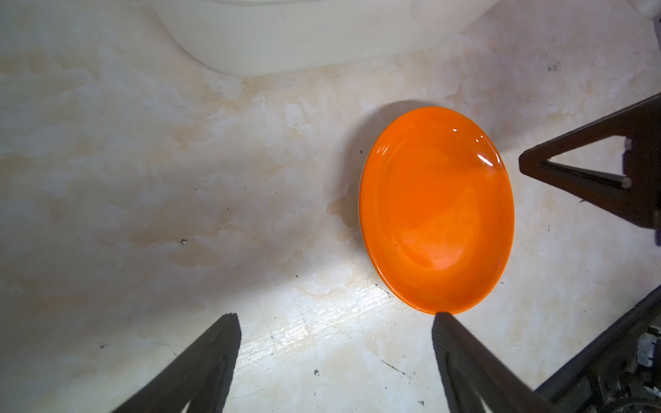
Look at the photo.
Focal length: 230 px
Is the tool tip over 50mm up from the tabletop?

Yes

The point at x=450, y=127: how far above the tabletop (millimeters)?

17

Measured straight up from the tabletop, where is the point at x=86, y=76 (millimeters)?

0

